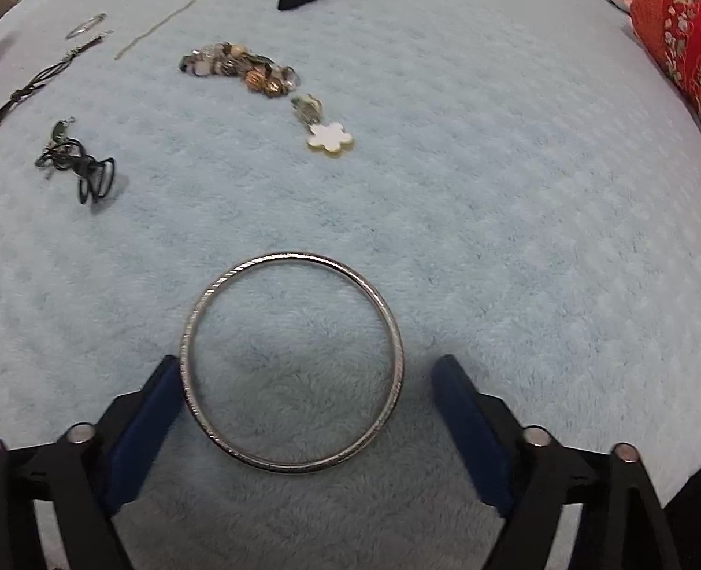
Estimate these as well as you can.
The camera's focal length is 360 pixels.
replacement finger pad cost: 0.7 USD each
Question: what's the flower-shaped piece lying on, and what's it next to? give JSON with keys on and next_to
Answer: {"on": "light blue fabric", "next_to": "beaded bracelet"}

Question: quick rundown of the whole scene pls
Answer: Several pieces of jewellery are spread out on a soft, textured cloth. A plain metal hoop is closest to the camera, with beaded and dark corded pieces further back. A red patterned item is partly visible at the top right.

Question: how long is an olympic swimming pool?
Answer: 50 metres

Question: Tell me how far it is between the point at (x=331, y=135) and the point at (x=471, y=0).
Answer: 28.7 centimeters

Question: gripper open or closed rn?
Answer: Open

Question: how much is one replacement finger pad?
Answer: 0.7 USD

